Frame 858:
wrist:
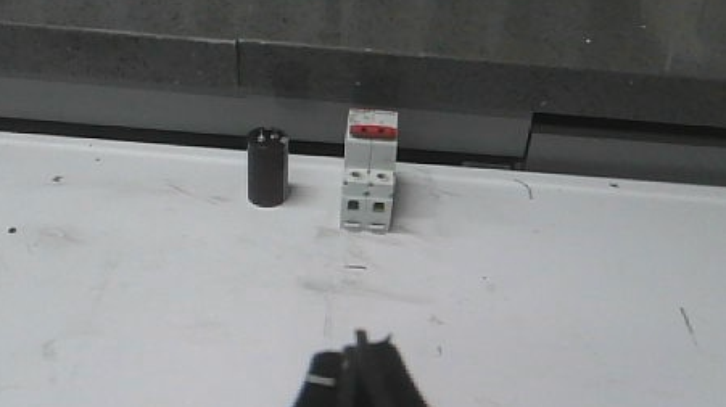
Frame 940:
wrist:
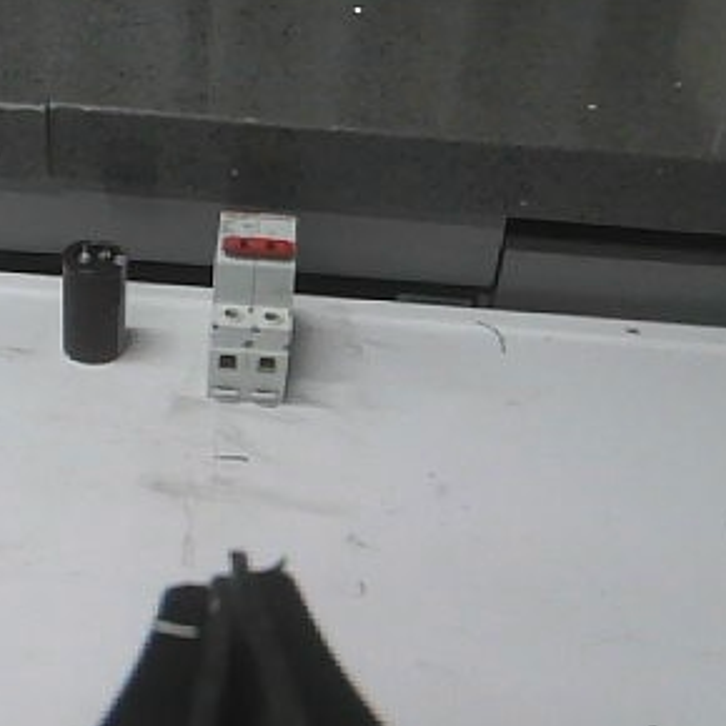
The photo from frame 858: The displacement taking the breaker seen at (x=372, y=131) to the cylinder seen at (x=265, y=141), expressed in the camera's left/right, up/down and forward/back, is 0.074 meters to the left, 0.006 meters down and 0.018 meters forward.
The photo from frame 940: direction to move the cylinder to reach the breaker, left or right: right
